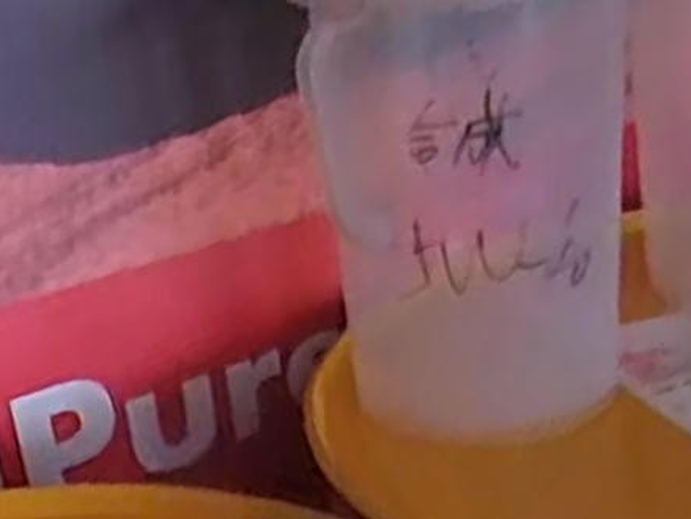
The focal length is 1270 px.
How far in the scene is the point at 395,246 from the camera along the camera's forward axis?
2.251 feet

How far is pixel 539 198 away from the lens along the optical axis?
671 mm

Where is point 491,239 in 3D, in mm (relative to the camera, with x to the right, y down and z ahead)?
(78, -11, 679)

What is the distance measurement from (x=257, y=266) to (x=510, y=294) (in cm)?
25.7

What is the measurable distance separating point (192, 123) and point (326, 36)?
248 mm

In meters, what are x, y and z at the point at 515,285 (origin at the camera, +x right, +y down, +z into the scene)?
(0.093, 0.014, 0.688)

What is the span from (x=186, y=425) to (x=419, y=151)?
321 millimetres

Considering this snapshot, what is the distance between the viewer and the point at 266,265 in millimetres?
900

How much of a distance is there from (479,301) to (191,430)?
11.21 inches

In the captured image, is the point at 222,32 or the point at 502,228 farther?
the point at 222,32

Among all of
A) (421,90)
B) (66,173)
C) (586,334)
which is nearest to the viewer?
(421,90)

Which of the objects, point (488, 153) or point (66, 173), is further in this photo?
point (66, 173)

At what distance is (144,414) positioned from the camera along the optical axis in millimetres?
873

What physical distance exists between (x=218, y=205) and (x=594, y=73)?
29.1 cm

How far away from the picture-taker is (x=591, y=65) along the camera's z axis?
0.680 m

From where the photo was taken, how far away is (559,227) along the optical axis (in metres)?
0.685

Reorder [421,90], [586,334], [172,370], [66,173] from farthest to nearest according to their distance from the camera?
[172,370] > [66,173] > [586,334] > [421,90]

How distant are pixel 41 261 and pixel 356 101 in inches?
10.40

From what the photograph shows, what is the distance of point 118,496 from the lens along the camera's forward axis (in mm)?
696

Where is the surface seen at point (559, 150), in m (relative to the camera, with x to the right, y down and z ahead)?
(0.112, -0.057, 0.667)

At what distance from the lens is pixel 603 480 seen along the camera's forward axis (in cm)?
86.6

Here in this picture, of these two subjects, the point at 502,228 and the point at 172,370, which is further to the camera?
the point at 172,370

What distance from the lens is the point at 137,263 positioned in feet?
2.769
